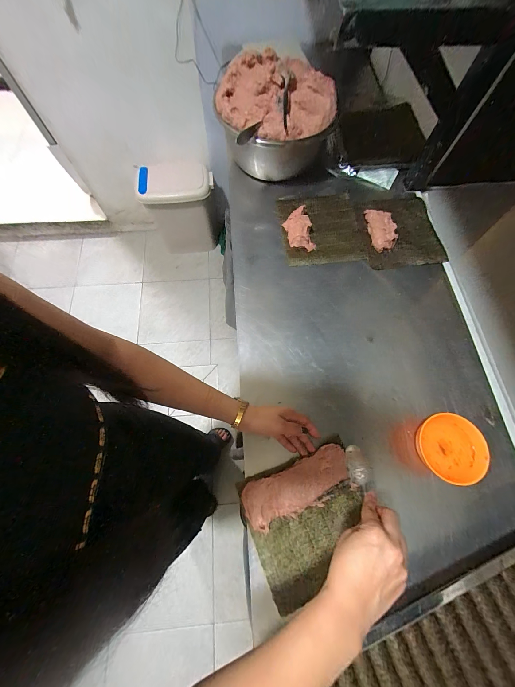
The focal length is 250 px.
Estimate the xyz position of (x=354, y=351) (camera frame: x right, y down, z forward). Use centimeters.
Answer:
(19.4, 1.6, 49.9)

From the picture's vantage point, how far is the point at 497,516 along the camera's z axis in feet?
1.377

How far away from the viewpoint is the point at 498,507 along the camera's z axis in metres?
0.423

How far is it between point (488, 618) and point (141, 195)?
160.0cm

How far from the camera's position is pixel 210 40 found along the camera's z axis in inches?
35.34

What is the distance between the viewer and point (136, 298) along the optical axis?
4.780 feet

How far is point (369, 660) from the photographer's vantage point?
1.076 ft

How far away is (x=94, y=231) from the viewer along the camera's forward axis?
154.5 centimetres

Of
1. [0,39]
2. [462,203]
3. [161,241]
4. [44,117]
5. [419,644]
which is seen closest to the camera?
[419,644]

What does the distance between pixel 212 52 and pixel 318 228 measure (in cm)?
94.9

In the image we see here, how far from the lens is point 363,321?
1.706ft

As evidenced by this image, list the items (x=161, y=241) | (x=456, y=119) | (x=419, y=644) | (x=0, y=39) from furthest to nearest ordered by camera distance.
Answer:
(x=161, y=241) > (x=0, y=39) > (x=456, y=119) > (x=419, y=644)

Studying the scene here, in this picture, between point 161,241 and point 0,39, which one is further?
point 161,241

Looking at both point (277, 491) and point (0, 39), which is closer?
point (277, 491)

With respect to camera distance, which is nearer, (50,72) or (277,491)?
(277,491)

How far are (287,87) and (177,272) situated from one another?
1.187 metres

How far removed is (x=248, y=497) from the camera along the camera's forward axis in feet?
1.312

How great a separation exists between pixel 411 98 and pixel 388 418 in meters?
0.731

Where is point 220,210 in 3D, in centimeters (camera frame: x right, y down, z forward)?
(-19.6, -70.3, 131.7)

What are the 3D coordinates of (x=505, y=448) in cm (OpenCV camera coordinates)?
(44.1, 18.6, 44.1)

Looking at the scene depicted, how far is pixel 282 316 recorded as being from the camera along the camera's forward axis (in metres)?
0.527

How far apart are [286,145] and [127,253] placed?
137.6 centimetres

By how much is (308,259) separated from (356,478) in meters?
0.446
